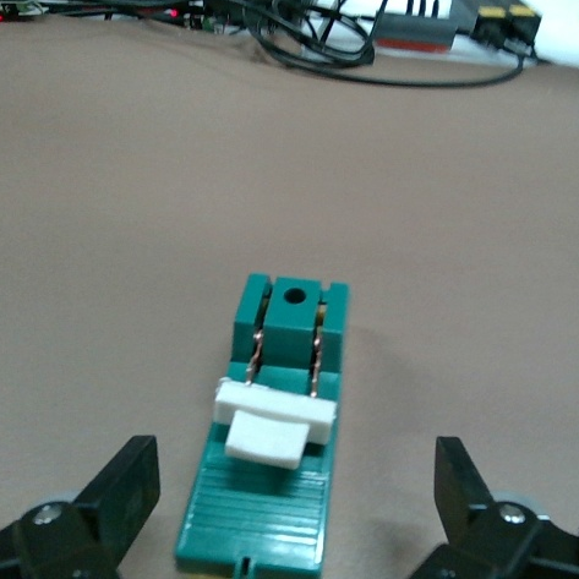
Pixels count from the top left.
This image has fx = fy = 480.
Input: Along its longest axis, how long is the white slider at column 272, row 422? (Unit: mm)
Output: 37 millimeters.
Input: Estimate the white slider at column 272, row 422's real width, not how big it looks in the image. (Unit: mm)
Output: 23 millimeters.
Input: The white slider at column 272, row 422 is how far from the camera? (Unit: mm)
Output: 148 millimeters.
